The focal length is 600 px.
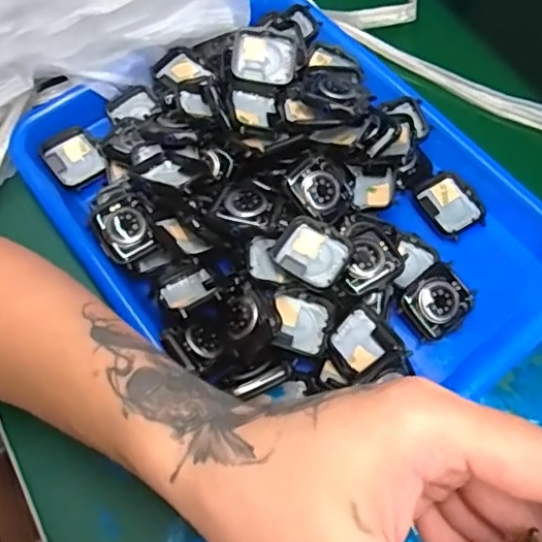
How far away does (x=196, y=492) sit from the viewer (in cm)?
20.3

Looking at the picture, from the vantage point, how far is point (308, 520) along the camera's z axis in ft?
0.60

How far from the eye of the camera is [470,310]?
0.37m

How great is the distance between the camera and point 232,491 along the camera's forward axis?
0.641 ft

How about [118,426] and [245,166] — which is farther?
[245,166]

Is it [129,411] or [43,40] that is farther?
[43,40]

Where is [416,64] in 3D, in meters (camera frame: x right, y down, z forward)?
(0.114, -0.162, 0.455)

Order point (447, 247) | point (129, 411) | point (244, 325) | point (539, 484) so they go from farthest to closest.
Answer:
point (447, 247) > point (244, 325) > point (129, 411) > point (539, 484)

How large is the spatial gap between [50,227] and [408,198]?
254 mm

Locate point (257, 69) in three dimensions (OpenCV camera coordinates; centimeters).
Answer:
(-0.9, -13.8, 40.4)

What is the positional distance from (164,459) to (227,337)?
146mm

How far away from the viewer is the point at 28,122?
0.42m

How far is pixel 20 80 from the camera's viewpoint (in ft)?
1.36

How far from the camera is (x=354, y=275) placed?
0.36 m

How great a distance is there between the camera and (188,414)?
0.717 ft

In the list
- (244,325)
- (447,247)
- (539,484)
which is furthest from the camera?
(447,247)

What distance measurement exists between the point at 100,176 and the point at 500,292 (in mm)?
279

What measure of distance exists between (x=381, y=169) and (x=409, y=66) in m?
0.11

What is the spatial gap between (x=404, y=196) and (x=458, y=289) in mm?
77

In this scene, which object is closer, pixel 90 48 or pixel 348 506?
pixel 348 506

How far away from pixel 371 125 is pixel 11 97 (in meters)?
0.25

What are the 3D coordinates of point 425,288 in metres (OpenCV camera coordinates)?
(0.094, 0.010, 0.366)

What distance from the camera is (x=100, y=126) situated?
0.45 meters
